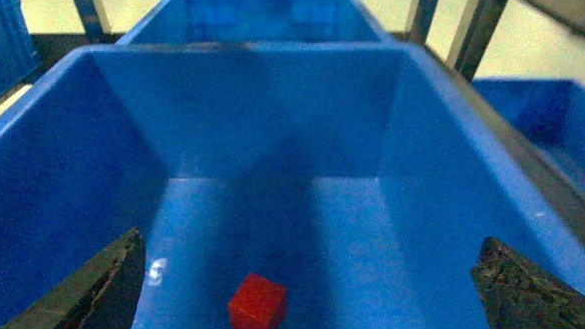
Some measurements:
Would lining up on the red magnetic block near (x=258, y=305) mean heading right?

no

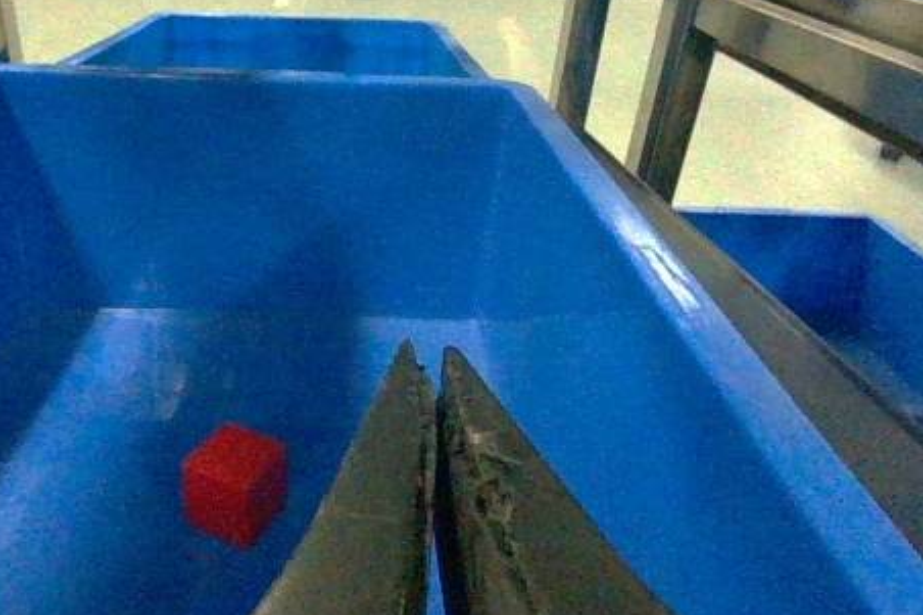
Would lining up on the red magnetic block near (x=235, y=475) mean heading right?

no

